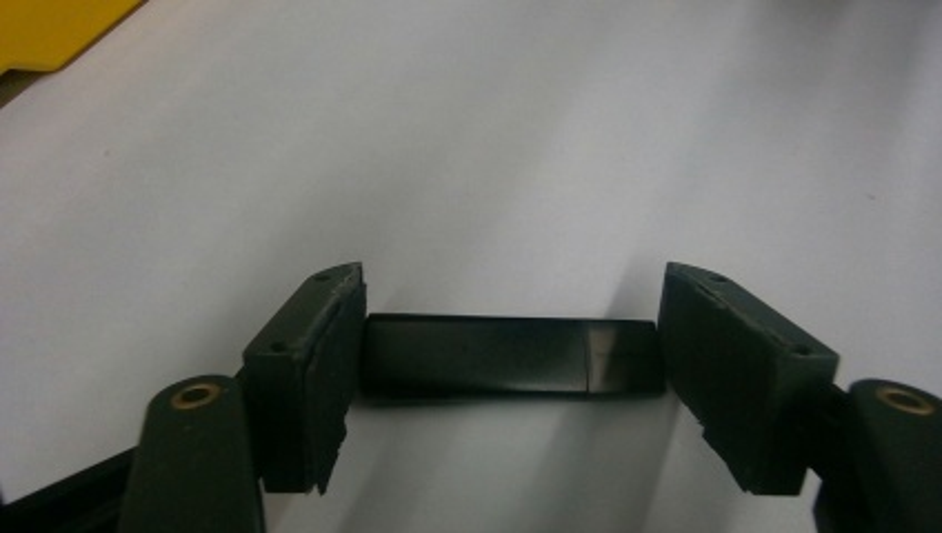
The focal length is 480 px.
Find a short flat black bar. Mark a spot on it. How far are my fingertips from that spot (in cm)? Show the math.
Where the fingertips would meet: at (514, 294), depth ~ 11.2 cm
Short flat black bar: at (500, 356), depth ~ 9.6 cm
Forward = object depth - fingertip depth = 9.6 - 11.2 = -1.6 cm
Right of the fingertips ~ -0.4 cm
Down from the fingertips ~ 1.1 cm
Total distance = sqrt(forward**2 + right**2 + down**2) = sqrt((-1.6)**2 + (-0.4)**2 + 1.1**2) = 2.0 cm
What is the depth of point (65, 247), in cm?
11.9
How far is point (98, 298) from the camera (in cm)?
11.3
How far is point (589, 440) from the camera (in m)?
0.10
